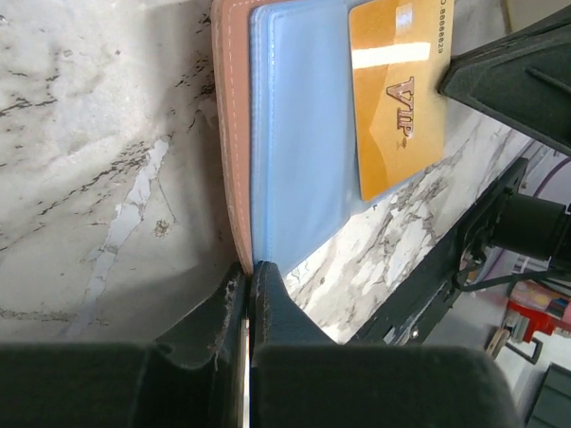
> Compare point <543, 399> with point <32, 160>: which one is closer to the camera?
[A] point <543, 399>
[B] point <32, 160>
B
> Say how far point <32, 160> is from point <543, 399>.
[A] 294.0 cm
[B] 580.9 cm
A
> Give the depth of point <223, 264> relative to the camera.
[A] 14.9 cm
[B] 23.1 cm
[C] 9.6 cm
A
> What's the spatial distance between point <565, 399> and point <223, 264>?
[A] 464.9 cm
[B] 289.8 cm
B
